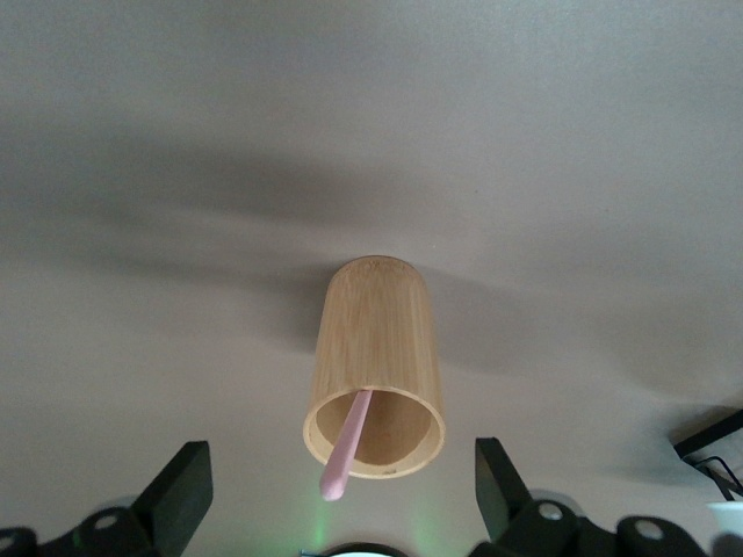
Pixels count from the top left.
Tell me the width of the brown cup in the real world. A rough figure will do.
3 inches
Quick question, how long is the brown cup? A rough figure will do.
6 inches
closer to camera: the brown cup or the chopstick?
The chopstick
